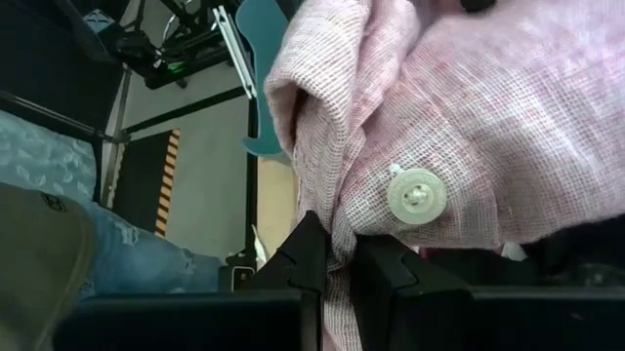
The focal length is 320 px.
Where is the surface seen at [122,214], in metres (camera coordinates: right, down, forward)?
(-1.148, 0.236, 1.917)

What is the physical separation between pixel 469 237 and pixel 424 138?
3.4 centimetres

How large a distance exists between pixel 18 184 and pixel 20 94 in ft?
1.919

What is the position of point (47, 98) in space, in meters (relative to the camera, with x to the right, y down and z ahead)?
(-1.629, -0.474, 1.940)

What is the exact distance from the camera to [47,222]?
24.29 inches

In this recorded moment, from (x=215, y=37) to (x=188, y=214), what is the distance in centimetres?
124.9

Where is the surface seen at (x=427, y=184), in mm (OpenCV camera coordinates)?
(30, 2, 83)

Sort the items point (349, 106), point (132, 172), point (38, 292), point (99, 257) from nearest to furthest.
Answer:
point (349, 106), point (38, 292), point (99, 257), point (132, 172)

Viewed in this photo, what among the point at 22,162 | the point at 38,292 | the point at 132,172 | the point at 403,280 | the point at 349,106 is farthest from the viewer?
the point at 132,172

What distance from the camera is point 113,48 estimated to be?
0.577 m

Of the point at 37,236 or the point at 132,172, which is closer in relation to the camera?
the point at 37,236

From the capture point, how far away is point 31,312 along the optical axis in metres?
0.563

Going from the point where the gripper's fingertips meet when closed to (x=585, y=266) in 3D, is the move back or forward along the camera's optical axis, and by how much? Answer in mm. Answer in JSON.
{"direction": "forward", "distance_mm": 170}

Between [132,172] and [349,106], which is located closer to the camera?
[349,106]

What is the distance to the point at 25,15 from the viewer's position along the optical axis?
1926 millimetres

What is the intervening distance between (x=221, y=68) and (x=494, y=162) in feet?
6.954

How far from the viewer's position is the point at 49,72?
1.981 m

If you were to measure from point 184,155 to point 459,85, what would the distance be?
1.963 metres

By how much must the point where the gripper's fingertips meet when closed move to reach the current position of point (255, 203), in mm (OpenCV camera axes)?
(-99, 24, 388)

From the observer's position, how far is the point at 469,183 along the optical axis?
8.6cm

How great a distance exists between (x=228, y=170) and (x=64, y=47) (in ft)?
5.002

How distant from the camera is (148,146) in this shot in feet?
6.677

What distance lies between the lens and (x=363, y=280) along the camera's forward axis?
7.9 centimetres

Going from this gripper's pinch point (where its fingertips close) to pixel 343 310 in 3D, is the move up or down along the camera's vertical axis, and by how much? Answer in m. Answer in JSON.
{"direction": "down", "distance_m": 0.022}

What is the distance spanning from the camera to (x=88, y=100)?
218.1 centimetres

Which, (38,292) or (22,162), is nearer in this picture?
(38,292)

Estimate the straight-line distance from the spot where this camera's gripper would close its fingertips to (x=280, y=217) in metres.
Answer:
0.366
